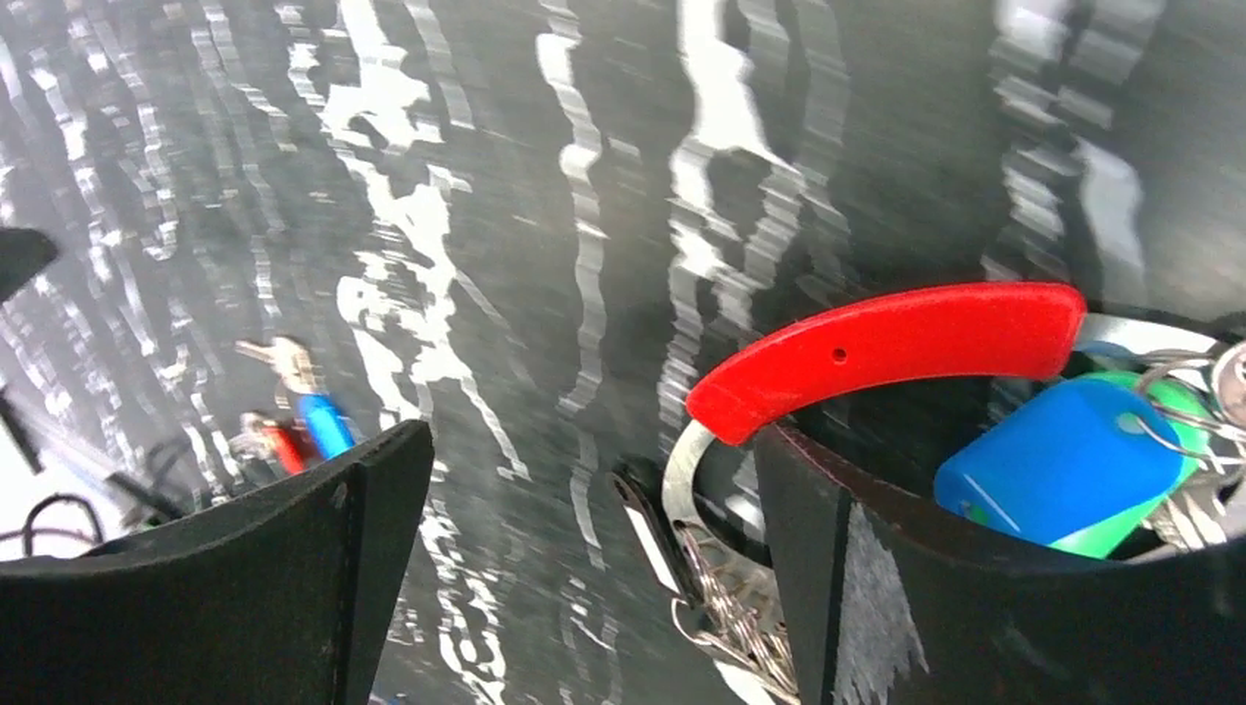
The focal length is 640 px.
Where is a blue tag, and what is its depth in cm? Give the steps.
Location: (1066, 466)
Opposite edges: (1028, 403), (1082, 527)
Size in the image = sqrt((1082 - 1028)^2 + (527 - 403)^2) = 135 px
Physical size ≈ 2.2 cm
Distance from the camera = focal length * physical size / size in the image = 640 * 2.2 / 135 = 10.4 cm
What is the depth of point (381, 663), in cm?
36.4
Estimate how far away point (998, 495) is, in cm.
11.1
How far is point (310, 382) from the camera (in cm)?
26.1
